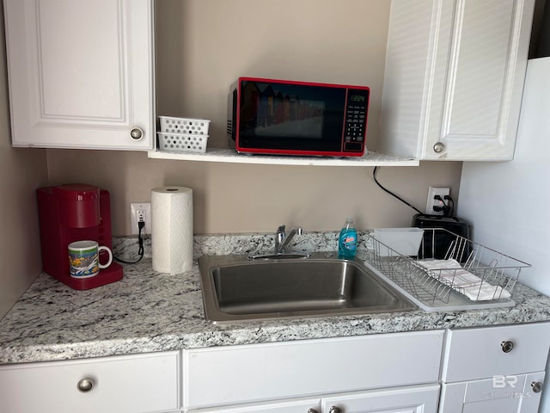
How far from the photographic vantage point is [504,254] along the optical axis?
5.09 feet

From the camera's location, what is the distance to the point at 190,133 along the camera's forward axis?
1.30 metres

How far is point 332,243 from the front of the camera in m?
1.71

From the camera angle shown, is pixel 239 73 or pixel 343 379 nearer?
pixel 343 379

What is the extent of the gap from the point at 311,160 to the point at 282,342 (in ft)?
1.90

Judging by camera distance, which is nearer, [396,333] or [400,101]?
[396,333]

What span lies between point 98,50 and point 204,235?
2.46 feet

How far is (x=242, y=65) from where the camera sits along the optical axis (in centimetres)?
152

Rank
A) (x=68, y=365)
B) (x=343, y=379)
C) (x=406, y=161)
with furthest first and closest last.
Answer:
(x=406, y=161), (x=343, y=379), (x=68, y=365)

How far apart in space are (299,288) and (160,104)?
2.87 feet

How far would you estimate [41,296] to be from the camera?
122 centimetres

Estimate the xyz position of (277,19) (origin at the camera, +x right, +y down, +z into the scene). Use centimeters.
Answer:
(1, -69, 151)

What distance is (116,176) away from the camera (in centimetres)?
150

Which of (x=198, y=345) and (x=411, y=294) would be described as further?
(x=411, y=294)

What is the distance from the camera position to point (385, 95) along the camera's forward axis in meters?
1.63

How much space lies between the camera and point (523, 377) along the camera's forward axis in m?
1.33

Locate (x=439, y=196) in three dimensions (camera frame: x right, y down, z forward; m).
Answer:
(0.72, -0.04, 1.78)

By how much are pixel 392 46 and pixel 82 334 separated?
4.72ft

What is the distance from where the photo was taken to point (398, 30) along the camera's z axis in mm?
1541

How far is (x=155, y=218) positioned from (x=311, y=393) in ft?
2.46

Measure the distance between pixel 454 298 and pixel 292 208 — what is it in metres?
0.68

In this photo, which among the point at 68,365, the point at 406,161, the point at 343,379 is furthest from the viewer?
the point at 406,161

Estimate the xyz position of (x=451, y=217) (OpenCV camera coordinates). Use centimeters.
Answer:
(75, 5, 174)
